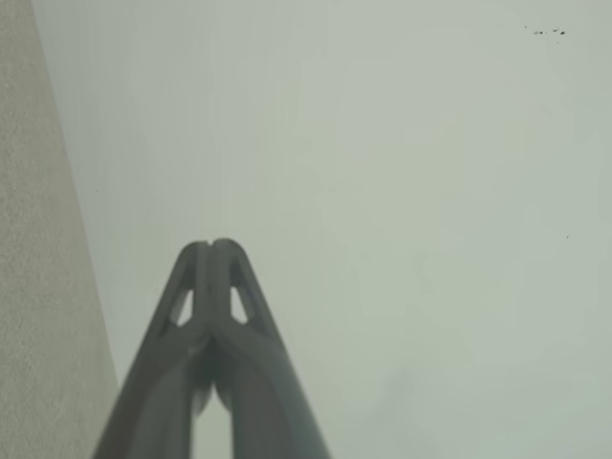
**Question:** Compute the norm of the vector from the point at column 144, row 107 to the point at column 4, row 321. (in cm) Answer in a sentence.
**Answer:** The estimated distance from the point at column 4, row 321 to the point at column 144, row 107 is 35.0 cm.

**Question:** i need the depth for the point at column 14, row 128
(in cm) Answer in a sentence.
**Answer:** The point at column 14, row 128 lies at roughly 27.0 cm from the camera.

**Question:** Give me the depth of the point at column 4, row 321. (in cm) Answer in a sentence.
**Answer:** The z-distance from the camera to the point at column 4, row 321 is 26.1 cm.

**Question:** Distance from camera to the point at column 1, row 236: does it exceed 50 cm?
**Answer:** no

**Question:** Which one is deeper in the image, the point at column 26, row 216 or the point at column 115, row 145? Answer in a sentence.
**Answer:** Between the point at column 115, row 145 and the point at column 26, row 216, the one lying at greater depth is the point at column 115, row 145.

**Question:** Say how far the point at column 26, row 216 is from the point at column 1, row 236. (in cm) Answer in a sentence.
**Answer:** The Euclidean distance from the point at column 26, row 216 to the point at column 1, row 236 measures 3.2 cm.

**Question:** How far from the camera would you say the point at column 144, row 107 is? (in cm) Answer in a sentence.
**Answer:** The point at column 144, row 107 is at a depth of 55.6 cm.

